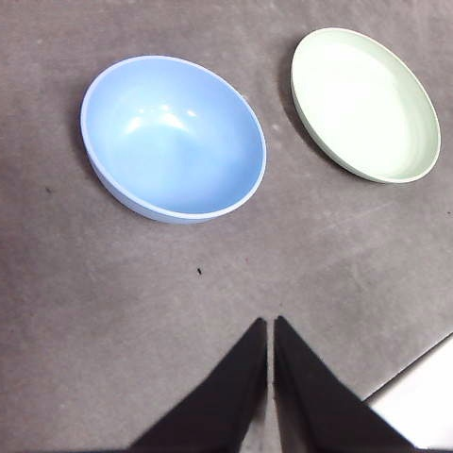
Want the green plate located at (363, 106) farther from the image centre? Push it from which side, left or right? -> left
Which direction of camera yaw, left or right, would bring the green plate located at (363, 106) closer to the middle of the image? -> right
